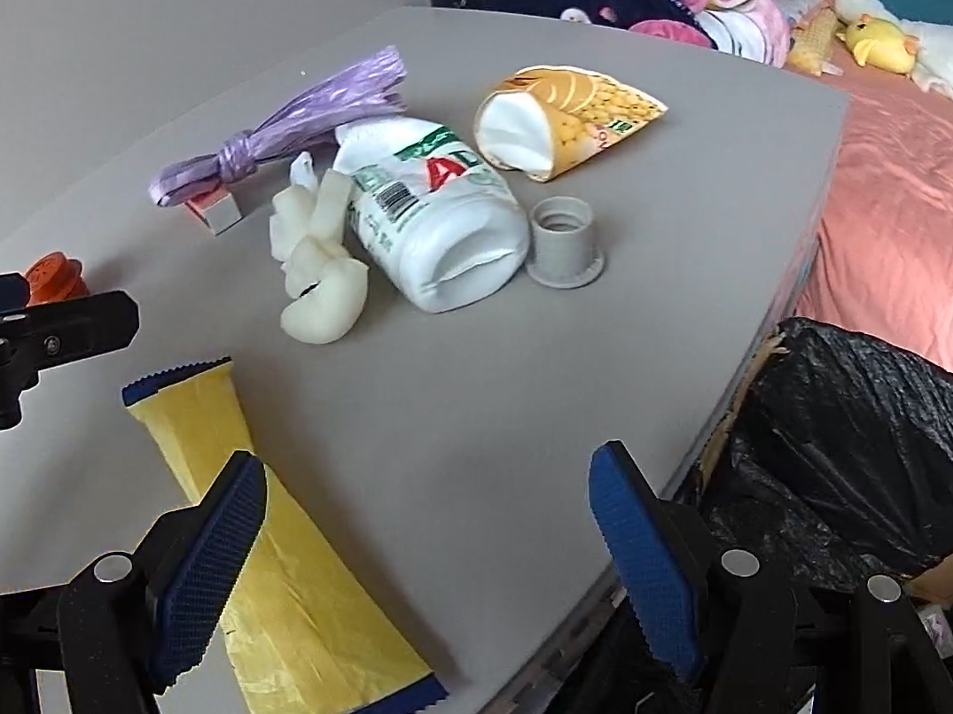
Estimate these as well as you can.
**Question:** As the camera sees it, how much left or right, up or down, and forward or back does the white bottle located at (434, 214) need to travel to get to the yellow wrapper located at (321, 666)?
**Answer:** 2.8 cm left, 12.1 cm down and 7.7 cm back

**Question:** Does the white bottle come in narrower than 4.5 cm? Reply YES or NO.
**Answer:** NO

